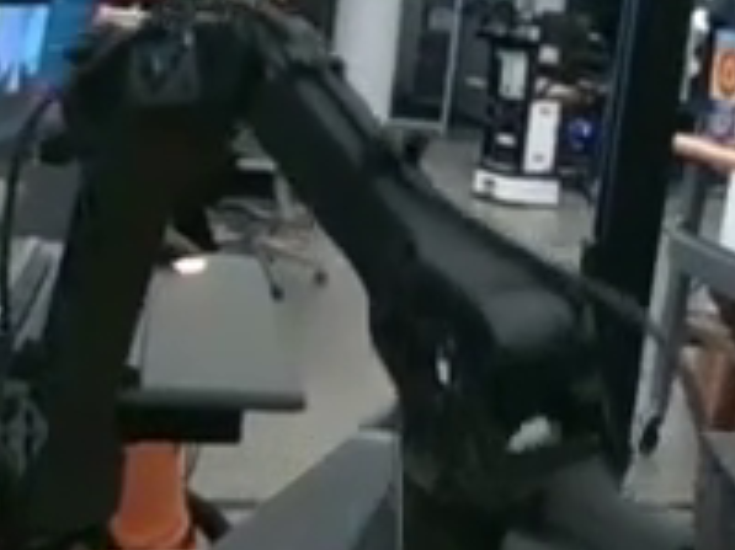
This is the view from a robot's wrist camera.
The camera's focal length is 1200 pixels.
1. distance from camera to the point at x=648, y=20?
Around 72.7 cm.
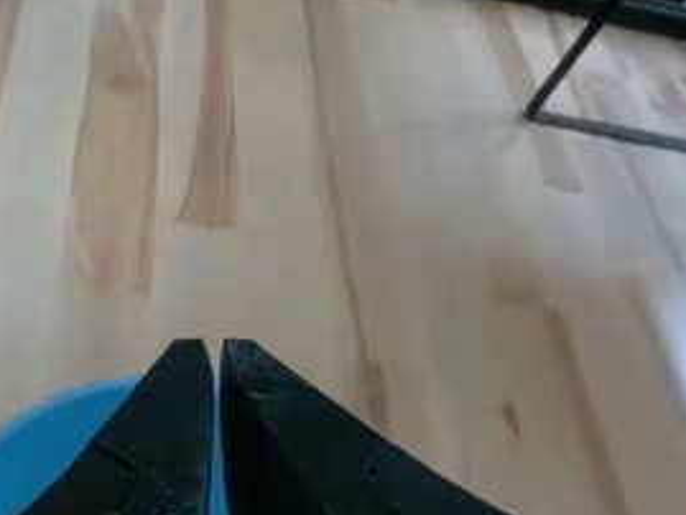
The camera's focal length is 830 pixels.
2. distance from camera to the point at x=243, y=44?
Around 52.7 cm.
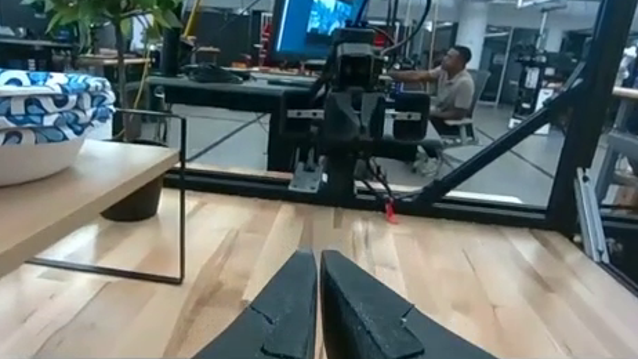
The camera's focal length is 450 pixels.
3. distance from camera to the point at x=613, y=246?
Around 74.6 cm.
